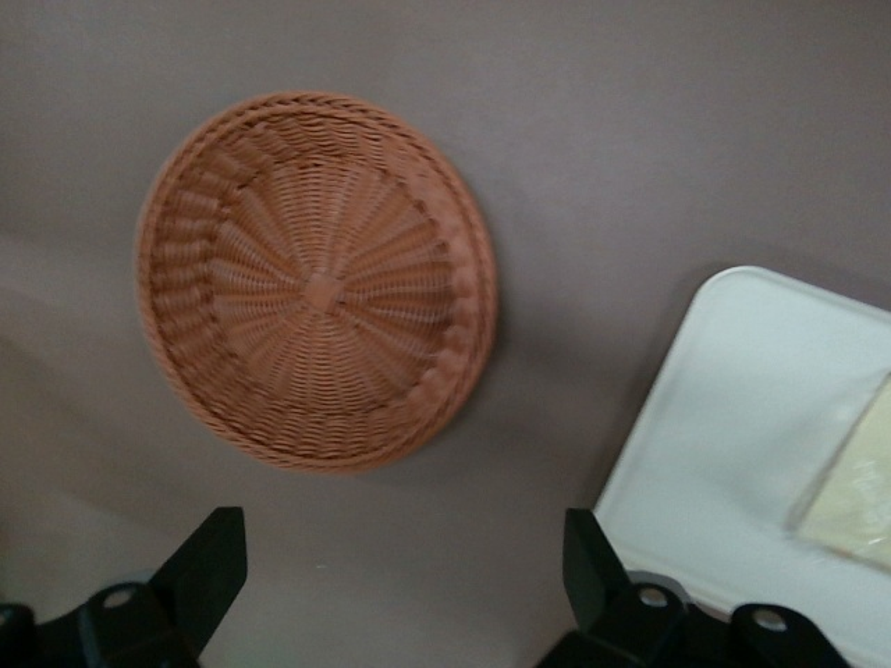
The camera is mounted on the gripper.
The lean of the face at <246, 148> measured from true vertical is 30°.
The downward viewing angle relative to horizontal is 74°.
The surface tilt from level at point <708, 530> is 1°.
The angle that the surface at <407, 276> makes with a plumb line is 89°.
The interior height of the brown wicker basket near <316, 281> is 0.046 m.
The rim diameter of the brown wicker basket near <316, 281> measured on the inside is 0.275 m.
